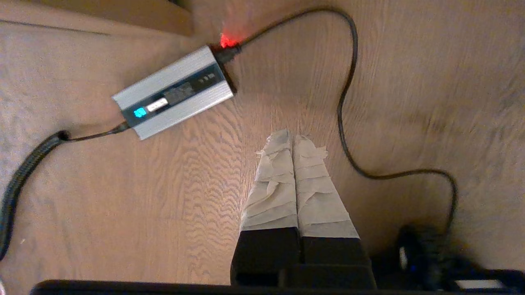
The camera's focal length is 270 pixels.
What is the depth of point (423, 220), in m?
0.670
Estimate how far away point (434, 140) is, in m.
0.601
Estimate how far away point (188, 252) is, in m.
0.713
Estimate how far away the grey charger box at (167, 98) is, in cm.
55.2
